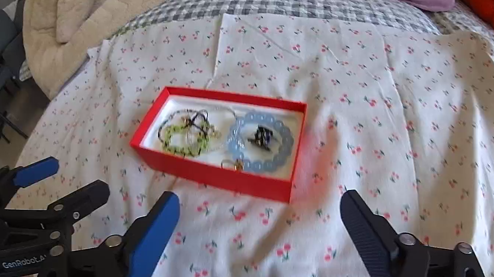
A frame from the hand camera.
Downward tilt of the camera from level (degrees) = 57
